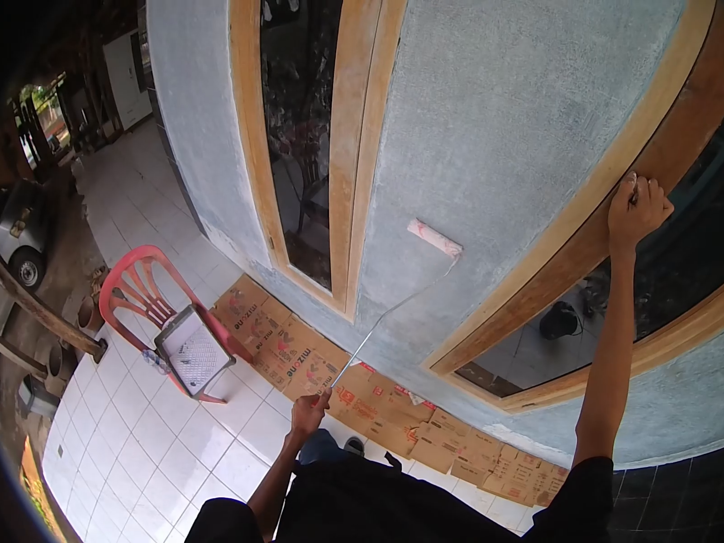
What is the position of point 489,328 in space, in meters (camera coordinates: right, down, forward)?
(0.328, 0.148, 0.657)

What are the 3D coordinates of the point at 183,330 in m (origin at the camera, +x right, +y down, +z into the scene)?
(-0.898, 0.283, 1.154)

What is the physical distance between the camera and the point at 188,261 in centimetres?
190.5

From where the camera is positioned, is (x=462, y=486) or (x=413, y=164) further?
(x=462, y=486)

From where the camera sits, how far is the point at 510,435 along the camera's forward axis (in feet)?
3.900

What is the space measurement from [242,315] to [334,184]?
134.4 cm

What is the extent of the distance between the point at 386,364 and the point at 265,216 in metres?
0.905

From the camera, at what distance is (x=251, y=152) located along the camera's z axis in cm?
75.3

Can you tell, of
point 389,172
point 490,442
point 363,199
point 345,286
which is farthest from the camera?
point 490,442

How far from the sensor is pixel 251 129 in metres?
0.677

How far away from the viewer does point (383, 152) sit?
490 mm

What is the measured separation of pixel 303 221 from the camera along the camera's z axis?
191.1 cm

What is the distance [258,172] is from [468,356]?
2.927ft

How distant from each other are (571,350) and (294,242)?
2.302 meters

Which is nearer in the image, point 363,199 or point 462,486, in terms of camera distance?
point 363,199

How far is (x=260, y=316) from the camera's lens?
5.513 feet

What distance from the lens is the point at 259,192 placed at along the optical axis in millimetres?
886

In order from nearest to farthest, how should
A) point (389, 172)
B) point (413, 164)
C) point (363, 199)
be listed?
point (413, 164)
point (389, 172)
point (363, 199)

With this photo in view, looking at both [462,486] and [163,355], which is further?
[462,486]

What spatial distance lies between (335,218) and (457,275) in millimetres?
356

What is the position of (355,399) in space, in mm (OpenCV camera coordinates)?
(-52, 722, 1460)

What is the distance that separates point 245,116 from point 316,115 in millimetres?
284

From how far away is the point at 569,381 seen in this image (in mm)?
579
